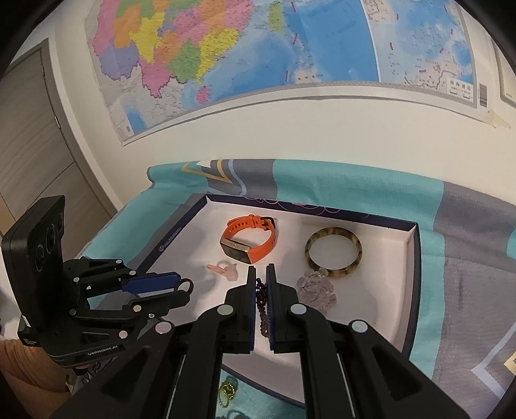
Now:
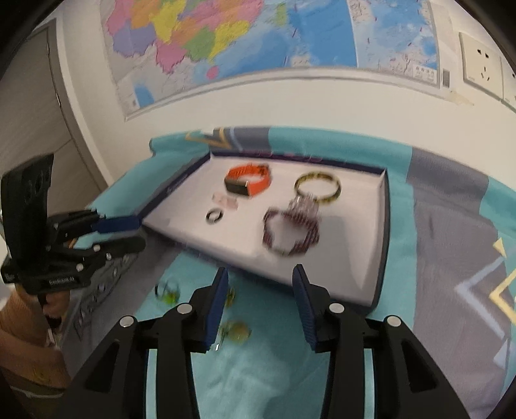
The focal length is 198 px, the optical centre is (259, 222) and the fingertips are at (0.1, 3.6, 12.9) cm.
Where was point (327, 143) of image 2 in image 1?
[344, 180]
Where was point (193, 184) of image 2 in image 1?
[188, 240]
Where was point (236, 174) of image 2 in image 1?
[235, 228]
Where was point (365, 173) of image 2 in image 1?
[391, 229]
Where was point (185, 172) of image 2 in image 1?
[177, 225]
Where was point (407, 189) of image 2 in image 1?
[438, 241]
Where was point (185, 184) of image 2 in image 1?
[177, 241]
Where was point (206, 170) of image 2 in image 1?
[202, 220]
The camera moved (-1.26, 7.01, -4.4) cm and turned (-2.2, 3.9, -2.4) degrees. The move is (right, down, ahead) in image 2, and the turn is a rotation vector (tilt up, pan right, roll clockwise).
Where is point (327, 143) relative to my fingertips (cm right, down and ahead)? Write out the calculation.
Match in image 1: (344, 180)
Lens distortion: too large to triangulate
Estimated depth ≈ 29.4 cm
Right of the camera ≈ 11.3 cm
Down from the camera ≈ -13.1 cm
From the fingertips = (right, down, depth) - fingertips = (11.3, -13.1, 29.4) - (0.1, 3.6, 12.9) = (11.2, -16.7, 16.5) cm
Between the fingers? no
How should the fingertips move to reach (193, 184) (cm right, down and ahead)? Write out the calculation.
Match in image 1: (188, 240)
Lens distortion: small
With the camera's turn undone = (188, 240) rotated by (2.2, -3.9, 2.4) degrees = (172, 229)
Disparity in y = 229 - 184 = 45 px
Pixels from centre = 229 - 222 = 7 px
Depth = (focal length * move down - pixels from centre * move ahead) / disparity = (198 * 7.01 - 7 * (-4.4)) / 45 = (1387.98 - (-30.8)) / 45 = 1418.78 / 45 = 31.5 cm
Right of the camera ≈ -11.0 cm
Down from the camera ≈ -6.4 cm
From the fingertips = (right, down, depth) - fingertips = (-11.0, -6.4, 31.5) - (0.1, 3.6, 12.9) = (-11.1, -10.0, 18.6) cm
Between the fingers? no
